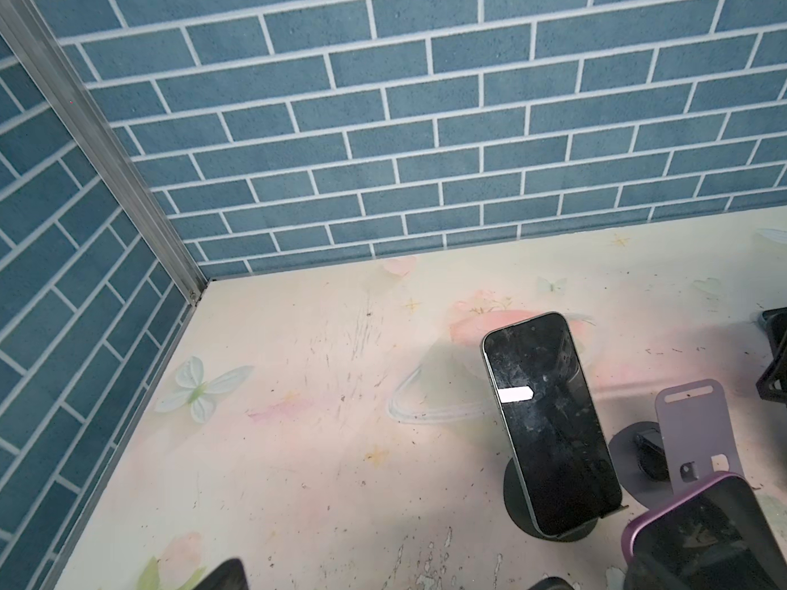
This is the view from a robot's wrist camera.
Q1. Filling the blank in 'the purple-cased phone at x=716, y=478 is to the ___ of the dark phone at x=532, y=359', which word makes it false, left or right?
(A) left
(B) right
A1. (A) left

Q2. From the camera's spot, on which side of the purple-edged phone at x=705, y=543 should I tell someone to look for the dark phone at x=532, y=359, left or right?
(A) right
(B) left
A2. (B) left

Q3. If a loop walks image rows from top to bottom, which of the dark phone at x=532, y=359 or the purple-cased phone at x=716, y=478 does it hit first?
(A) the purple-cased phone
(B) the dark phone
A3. (B) the dark phone

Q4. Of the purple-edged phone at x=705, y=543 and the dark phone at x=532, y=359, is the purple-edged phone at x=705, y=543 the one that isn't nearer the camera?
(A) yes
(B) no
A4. (B) no

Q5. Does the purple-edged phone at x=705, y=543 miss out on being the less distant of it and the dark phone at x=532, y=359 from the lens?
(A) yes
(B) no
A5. (B) no

